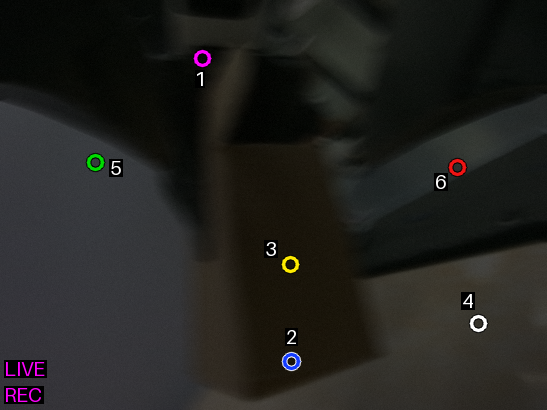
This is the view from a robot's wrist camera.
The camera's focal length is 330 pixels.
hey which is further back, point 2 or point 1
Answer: point 1
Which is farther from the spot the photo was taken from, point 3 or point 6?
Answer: point 6
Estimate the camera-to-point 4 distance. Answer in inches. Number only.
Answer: 8.2
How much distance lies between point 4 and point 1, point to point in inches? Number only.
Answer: 9.5
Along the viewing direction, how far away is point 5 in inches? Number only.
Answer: 32.1
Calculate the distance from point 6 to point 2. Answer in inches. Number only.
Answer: 15.1
